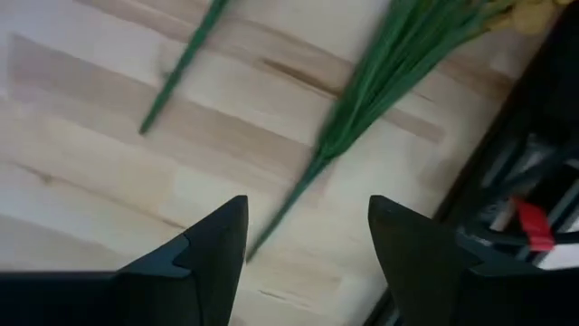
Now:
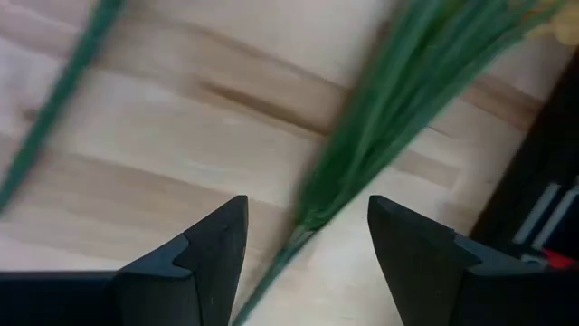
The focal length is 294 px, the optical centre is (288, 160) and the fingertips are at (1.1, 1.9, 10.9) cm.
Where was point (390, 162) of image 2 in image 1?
[383, 114]
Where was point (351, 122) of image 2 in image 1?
[355, 86]
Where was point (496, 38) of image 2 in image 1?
[456, 28]
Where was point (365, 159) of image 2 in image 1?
[363, 111]
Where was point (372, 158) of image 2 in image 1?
[368, 111]
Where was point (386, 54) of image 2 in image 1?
[379, 40]
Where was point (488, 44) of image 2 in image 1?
[450, 33]
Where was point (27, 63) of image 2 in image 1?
[166, 45]
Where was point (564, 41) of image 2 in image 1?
[525, 31]
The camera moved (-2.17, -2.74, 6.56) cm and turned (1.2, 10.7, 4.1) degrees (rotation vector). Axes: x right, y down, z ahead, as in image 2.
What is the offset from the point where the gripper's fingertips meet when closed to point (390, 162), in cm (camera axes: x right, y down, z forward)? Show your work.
Match in image 1: (383, 114)
Lens distortion: small
With the camera's turn undone = (383, 114) rotated by (-1.2, -10.7, -4.1) degrees = (322, 118)
Shift in x = 322 - 390 = -68 px
Pixels from centre = 322 - 288 = 34 px
Depth = (focal length * move right - pixels from centre * move ahead) / shift = (294 * (-2.17) - 34 * 6.56) / (-68) = (-637.98 - 223.04) / (-68) = -861.02 / (-68) = 12.7 cm
Right of the camera = (x - centre x) * depth / focal length = (390 - 288) * 12.7 / 294 = 4.4 cm
Down from the camera = (y - centre y) * depth / focal length = (162 - 160) * 12.7 / 294 = 0.1 cm
From the fingertips = (right, down, depth) - fingertips = (4.4, 0.1, 12.7) - (1.1, 1.9, 10.9) = (3.3, -1.8, 1.8) cm
Between the fingers? no
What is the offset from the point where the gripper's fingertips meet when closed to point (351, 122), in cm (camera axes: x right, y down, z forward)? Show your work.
Match in image 1: (355, 86)
Lens distortion: small
With the camera's turn undone = (355, 86) rotated by (-1.2, -10.7, -4.1) degrees = (294, 92)
Shift in x = 294 - 351 = -57 px
Pixels from centre = 294 - 288 = 6 px
Depth = (focal length * move right - pixels from centre * move ahead) / shift = (294 * (-2.17) - 6 * 6.56) / (-57) = (-637.98 - 39.36) / (-57) = -677.34 / (-57) = 11.9 cm
Right of the camera = (x - centre x) * depth / focal length = (351 - 288) * 11.9 / 294 = 2.6 cm
Down from the camera = (y - centre y) * depth / focal length = (122 - 160) * 11.9 / 294 = -1.5 cm
From the fingertips = (right, down, depth) - fingertips = (2.6, -1.5, 11.9) - (1.1, 1.9, 10.9) = (1.5, -3.4, 1.0) cm
Between the fingers? no
